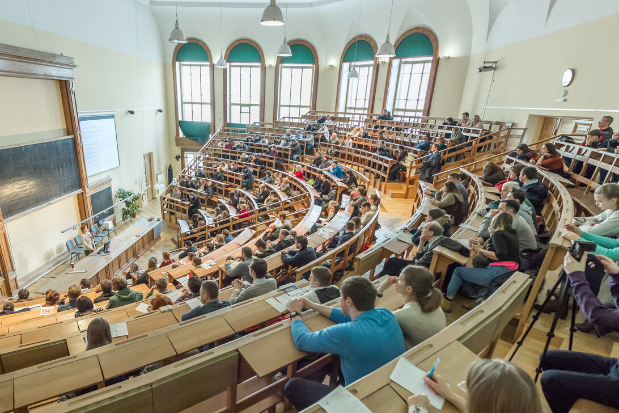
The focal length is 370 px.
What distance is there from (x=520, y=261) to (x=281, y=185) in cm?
858

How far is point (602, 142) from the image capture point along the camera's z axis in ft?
22.8

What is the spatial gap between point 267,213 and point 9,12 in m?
7.28

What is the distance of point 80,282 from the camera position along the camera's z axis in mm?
8229

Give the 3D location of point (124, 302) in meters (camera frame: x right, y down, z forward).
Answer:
(-2.40, 1.24, 4.33)

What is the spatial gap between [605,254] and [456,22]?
14179 millimetres

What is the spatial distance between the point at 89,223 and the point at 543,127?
12983 mm

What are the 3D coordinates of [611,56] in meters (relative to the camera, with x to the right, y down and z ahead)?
(5.40, -2.63, 7.95)

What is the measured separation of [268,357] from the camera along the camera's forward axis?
6.03 ft

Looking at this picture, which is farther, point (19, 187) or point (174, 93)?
point (174, 93)

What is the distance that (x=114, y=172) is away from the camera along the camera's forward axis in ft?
41.8

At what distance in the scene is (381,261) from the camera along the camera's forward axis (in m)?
4.40

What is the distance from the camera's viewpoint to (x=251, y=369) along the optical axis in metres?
1.90

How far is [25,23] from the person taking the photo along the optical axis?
27.3ft

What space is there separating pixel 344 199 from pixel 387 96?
10.2 metres

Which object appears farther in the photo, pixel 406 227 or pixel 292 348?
pixel 406 227

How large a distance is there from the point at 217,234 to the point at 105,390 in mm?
8207

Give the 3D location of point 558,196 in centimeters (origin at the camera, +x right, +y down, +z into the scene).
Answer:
(309, -7, 522)

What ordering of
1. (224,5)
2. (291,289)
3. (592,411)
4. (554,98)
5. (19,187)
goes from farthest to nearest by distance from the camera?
(224,5), (554,98), (19,187), (291,289), (592,411)

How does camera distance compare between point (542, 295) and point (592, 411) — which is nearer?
point (592, 411)

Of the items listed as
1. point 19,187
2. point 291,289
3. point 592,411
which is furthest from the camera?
point 19,187

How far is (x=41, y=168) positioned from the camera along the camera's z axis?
858cm

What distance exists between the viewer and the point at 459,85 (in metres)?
15.3
